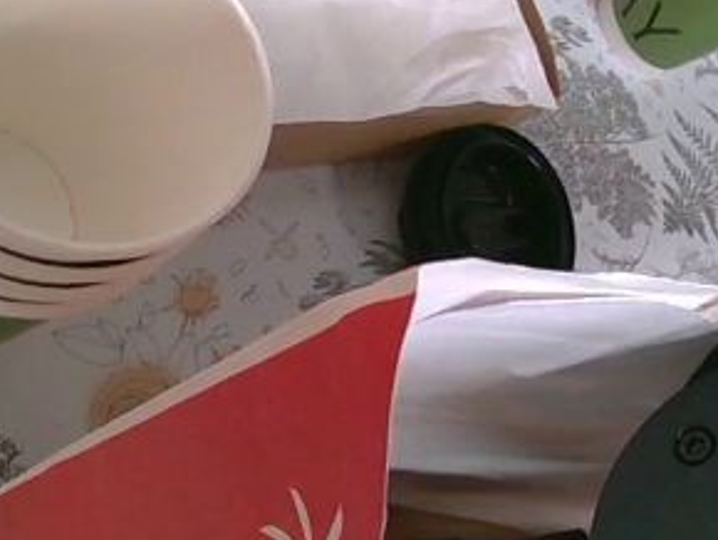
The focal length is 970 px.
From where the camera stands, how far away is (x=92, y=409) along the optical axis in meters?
0.343

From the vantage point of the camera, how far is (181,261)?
379 mm

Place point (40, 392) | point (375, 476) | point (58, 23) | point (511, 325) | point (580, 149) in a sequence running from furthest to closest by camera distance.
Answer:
point (580, 149), point (40, 392), point (58, 23), point (511, 325), point (375, 476)

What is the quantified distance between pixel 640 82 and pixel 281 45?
292 millimetres

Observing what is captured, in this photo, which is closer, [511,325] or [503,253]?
[511,325]

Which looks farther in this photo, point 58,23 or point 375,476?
point 58,23

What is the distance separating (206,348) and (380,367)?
0.881ft

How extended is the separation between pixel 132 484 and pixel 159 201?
0.112 m

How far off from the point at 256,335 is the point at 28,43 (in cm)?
16.3

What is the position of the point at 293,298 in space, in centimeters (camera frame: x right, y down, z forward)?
(-2.7, 1.2, 40.3)

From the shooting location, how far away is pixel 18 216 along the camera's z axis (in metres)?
0.295

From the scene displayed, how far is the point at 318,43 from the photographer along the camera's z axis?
38.7cm

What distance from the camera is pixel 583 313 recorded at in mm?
141

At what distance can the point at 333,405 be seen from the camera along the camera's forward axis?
4.65 inches

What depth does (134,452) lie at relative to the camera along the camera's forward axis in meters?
0.159

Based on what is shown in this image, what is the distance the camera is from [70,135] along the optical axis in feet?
0.942

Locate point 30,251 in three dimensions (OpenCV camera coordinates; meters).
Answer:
(-0.066, -0.004, 0.195)

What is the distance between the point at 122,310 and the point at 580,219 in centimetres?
26.4

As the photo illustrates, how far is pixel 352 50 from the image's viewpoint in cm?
39.2

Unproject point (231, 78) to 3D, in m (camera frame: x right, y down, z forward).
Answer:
(-0.031, -0.047, 0.235)

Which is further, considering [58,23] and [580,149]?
[580,149]

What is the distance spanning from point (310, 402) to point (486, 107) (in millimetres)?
315

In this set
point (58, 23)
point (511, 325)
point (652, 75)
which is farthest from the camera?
point (652, 75)
